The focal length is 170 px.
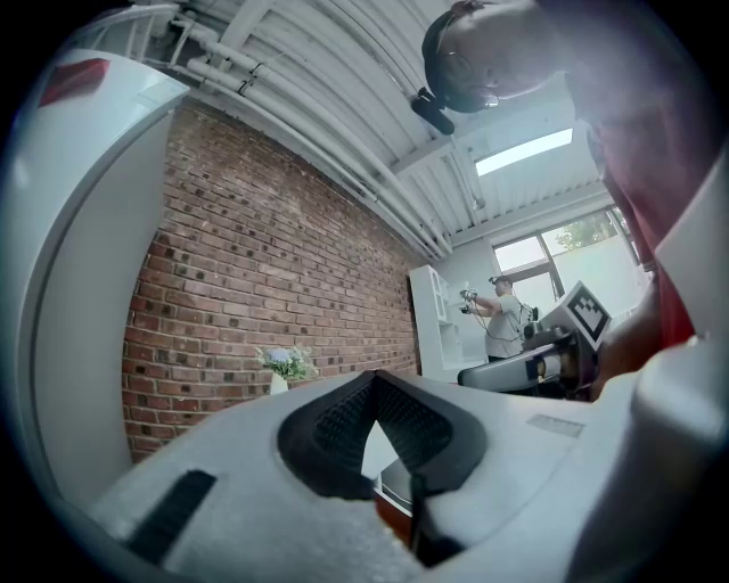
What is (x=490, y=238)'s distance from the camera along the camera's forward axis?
256.1 cm

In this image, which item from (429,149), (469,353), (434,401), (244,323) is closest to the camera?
(434,401)

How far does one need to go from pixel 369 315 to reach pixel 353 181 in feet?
4.068

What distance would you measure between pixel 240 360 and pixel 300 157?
5.101ft

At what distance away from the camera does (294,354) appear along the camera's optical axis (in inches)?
24.24

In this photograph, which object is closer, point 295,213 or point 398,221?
point 295,213

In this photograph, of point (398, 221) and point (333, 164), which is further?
point (398, 221)

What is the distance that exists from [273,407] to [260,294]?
85.6 centimetres

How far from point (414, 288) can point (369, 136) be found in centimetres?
171.0

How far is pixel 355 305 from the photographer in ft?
4.222

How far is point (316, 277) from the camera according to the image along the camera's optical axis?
1.070m

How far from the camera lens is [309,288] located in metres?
1.009

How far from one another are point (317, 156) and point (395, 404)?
1773 mm

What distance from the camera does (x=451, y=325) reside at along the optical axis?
87.14 inches

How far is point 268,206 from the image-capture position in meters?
0.902

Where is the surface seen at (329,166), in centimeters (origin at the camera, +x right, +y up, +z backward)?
(-33.7, 113.3, -136.5)

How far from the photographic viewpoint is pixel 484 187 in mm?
1915

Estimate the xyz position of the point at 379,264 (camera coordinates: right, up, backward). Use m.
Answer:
(0.134, 0.253, -1.706)

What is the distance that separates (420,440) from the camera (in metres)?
0.065

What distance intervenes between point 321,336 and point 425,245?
2.293 metres

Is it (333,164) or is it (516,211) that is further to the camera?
(516,211)

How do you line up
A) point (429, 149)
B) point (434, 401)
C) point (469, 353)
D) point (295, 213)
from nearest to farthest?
point (434, 401) < point (295, 213) < point (429, 149) < point (469, 353)

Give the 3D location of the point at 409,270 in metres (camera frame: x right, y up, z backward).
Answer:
(0.575, 0.262, -2.251)
